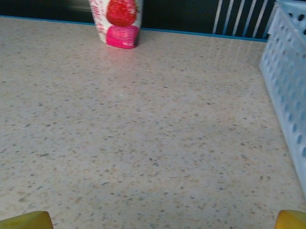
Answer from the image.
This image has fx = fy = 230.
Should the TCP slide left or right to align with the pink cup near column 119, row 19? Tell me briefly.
Left, judging by the image.

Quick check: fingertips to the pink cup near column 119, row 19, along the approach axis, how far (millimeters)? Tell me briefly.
About 275 mm, forward only.

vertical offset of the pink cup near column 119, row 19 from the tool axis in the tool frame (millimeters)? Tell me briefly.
It's 85 mm up.

